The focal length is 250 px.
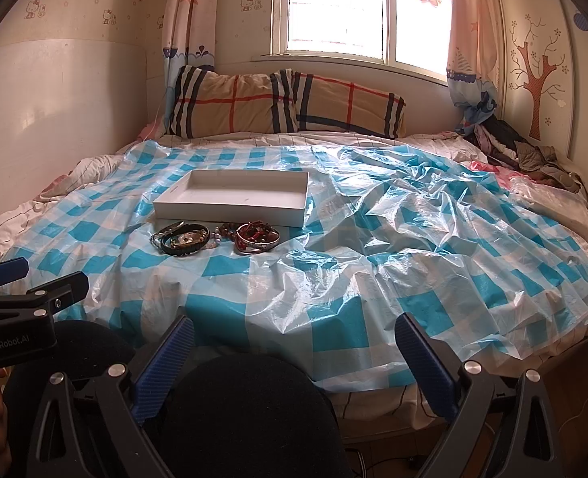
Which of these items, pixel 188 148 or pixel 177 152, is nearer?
pixel 177 152

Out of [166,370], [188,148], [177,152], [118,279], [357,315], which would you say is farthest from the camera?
[188,148]

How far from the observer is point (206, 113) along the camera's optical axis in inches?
40.28

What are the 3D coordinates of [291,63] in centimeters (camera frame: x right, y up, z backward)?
(-1.3, 94.1, -108.9)

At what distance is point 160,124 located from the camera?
3.402ft

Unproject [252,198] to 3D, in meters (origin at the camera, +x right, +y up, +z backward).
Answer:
(-0.087, 0.085, -0.510)

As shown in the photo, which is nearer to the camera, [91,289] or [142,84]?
[91,289]

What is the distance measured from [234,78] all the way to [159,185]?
0.805 metres

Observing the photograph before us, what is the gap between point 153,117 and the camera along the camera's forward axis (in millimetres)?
1206

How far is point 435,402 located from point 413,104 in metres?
1.504

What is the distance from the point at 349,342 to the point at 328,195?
1.067 feet

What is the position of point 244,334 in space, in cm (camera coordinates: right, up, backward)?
(-4.2, -8.1, -19.8)

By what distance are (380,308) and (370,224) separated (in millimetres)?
191

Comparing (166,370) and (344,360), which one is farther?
(344,360)

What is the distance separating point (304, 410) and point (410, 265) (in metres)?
0.223

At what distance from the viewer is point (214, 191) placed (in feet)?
1.760

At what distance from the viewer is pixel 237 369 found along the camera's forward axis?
0.166 meters

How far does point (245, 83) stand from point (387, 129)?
0.749 metres

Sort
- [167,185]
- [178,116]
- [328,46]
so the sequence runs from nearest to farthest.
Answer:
[167,185] → [178,116] → [328,46]

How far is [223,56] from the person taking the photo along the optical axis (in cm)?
105.7

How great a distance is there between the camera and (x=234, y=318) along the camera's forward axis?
7.83 inches

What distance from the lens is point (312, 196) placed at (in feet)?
1.702

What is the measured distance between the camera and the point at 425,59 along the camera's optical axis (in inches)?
43.15
